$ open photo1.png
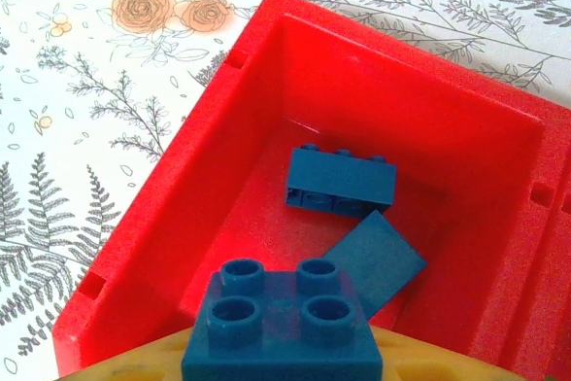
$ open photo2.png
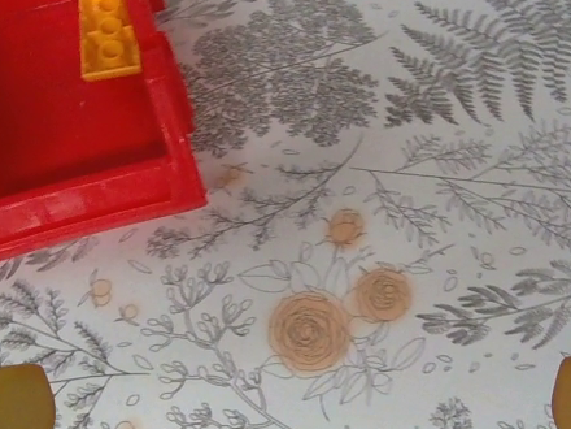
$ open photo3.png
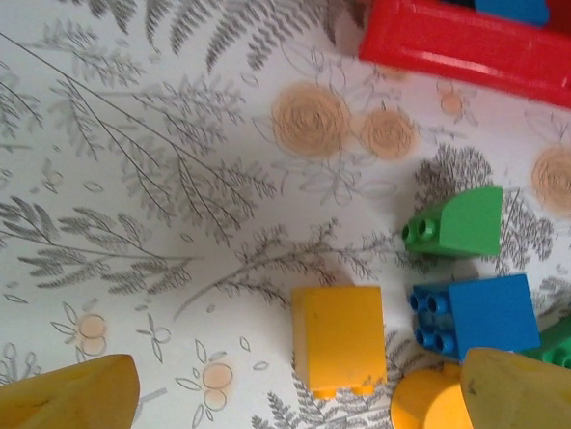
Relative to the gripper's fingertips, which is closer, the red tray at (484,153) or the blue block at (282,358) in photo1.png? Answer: blue block
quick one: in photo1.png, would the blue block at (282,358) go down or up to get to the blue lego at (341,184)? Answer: up
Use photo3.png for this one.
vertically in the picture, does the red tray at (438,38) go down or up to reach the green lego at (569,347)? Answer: down
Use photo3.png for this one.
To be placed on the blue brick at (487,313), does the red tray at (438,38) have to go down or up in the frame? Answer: down
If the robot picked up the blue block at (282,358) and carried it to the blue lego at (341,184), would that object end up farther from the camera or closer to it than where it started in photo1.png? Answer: farther
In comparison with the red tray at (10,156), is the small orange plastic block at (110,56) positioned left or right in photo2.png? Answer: right
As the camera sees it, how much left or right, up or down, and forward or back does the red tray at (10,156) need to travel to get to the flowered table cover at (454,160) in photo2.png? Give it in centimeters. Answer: right by 24.6; down by 0.2; back by 0.3
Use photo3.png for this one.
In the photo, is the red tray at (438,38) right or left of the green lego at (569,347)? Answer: left
